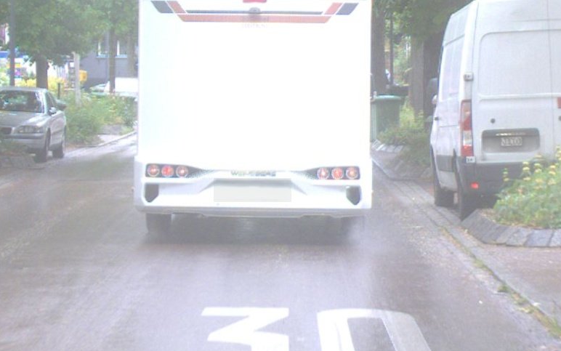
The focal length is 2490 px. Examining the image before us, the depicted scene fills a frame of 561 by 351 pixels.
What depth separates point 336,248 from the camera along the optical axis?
23001mm

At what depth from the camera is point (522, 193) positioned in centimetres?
2561

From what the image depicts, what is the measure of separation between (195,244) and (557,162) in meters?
5.48

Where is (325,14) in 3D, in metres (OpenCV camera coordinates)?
(0.41, -1.47, 22.95)

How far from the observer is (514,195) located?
28.0 metres

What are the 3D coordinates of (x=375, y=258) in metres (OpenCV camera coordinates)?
(0.83, 0.71, 21.75)

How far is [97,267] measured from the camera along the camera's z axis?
20154 mm

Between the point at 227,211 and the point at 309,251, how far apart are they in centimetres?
86

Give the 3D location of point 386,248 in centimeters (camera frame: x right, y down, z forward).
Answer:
(97, 67, 2293)

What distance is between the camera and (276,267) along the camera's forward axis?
75.6ft

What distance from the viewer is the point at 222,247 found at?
75.7 feet

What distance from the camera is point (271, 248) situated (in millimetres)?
23017

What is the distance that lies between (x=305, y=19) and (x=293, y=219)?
183 centimetres

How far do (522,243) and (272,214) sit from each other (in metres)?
2.34

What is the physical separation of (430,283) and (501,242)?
468 cm

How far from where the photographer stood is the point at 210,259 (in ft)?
75.2

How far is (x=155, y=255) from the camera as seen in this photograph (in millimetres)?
22102
